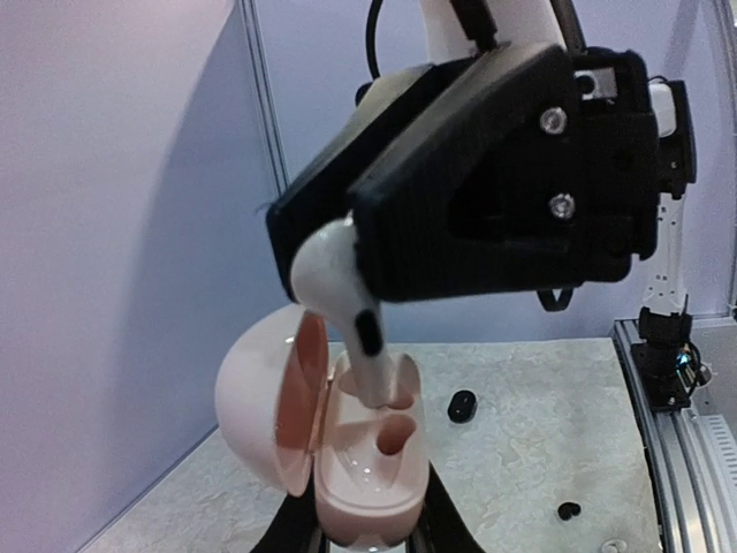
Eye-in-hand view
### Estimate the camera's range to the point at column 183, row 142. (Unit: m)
I'd say 0.661m.

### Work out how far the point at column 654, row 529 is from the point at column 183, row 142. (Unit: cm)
That's roughly 92.5cm.

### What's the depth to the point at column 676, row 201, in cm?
About 36.4cm from the camera.

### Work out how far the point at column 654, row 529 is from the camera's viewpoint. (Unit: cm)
Somewhere near 28.2cm.

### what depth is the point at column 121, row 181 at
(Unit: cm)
Looks like 54.0cm.

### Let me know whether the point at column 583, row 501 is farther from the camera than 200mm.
Yep

